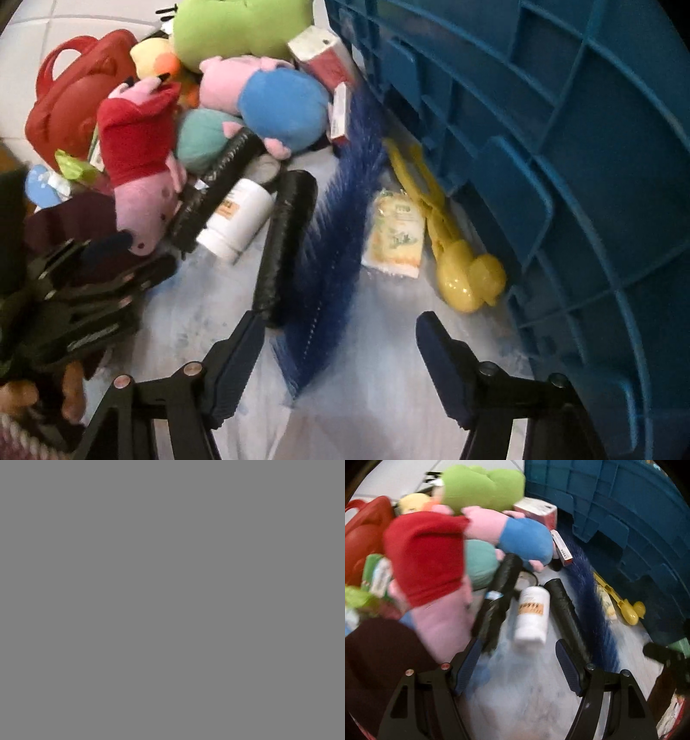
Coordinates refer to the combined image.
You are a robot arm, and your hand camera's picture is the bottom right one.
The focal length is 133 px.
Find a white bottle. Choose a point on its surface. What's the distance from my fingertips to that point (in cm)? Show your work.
Where the fingertips would meet: at (516, 640), depth ≈ 13.1 cm
White bottle: at (532, 615), depth ≈ 16.2 cm
Ahead = object depth - fingertip depth = 16.2 - 13.1 = 3.1 cm
Right of the fingertips ≈ 2.0 cm
Down from the fingertips ≈ -2.3 cm
Distance = √(ahead² + right² + down²) = √(3.1² + 2.0² + (-2.3)²) = 4.3 cm
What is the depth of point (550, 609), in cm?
20.6
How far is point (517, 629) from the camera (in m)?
0.161
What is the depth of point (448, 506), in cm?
15.9
